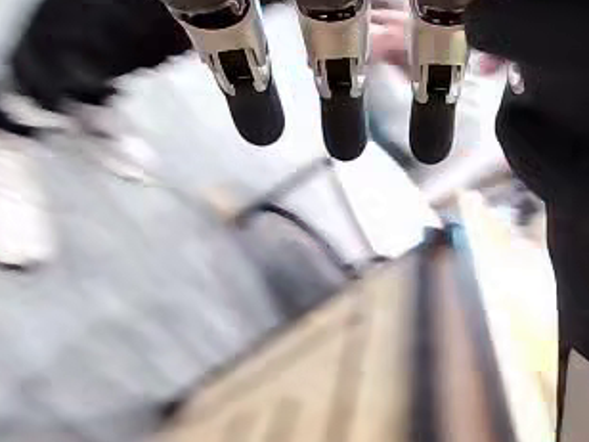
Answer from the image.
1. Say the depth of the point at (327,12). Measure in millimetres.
About 145 millimetres.
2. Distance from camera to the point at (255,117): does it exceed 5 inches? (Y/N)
Y
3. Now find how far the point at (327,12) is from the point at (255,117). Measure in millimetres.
I'd say 41 millimetres.
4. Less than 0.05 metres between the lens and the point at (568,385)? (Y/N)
N
